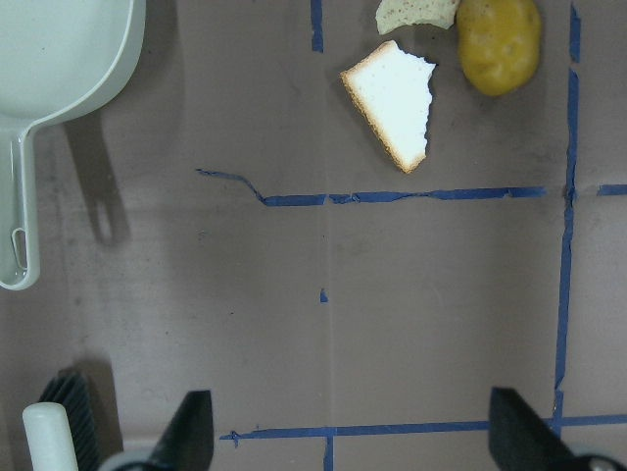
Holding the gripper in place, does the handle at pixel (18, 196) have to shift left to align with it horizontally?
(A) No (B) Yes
A
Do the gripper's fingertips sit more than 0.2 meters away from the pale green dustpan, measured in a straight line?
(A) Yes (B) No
A
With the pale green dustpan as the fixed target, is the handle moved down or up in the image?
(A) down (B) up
B
